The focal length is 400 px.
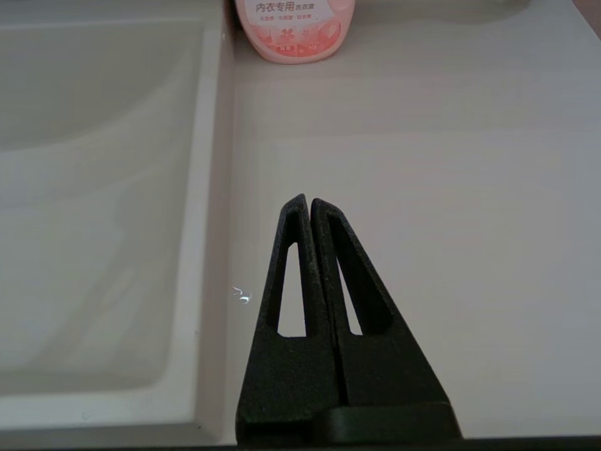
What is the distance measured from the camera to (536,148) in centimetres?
34.2

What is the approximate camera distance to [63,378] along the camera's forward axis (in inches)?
10.94

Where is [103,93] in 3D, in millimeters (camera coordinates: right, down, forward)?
(-193, -129, 383)

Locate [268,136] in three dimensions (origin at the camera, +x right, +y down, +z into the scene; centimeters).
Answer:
(-2.9, -7.8, 35.4)

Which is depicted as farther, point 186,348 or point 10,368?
point 10,368

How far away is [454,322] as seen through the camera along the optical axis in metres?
0.268

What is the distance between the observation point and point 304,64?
1.310ft

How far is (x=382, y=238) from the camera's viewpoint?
11.86 inches

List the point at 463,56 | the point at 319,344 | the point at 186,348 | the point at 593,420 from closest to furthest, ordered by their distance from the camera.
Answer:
the point at 319,344
the point at 186,348
the point at 593,420
the point at 463,56

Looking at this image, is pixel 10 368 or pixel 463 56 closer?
pixel 10 368

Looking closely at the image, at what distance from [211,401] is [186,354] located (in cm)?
3.5

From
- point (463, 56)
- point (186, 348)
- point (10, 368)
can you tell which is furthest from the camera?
point (463, 56)

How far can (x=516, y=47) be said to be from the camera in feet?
1.343

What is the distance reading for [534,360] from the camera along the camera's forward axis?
0.255 m

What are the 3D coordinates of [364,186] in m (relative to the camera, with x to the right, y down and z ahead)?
(0.051, -0.031, 0.325)

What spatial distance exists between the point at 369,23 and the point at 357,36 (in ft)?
0.088

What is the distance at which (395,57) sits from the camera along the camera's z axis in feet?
1.324

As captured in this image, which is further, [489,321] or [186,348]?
[489,321]

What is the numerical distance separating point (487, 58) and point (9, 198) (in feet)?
1.618

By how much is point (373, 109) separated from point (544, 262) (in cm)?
18.7

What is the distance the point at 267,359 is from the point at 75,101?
40.7 centimetres

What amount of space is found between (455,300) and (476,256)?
0.129ft

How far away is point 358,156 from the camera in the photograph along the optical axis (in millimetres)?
341
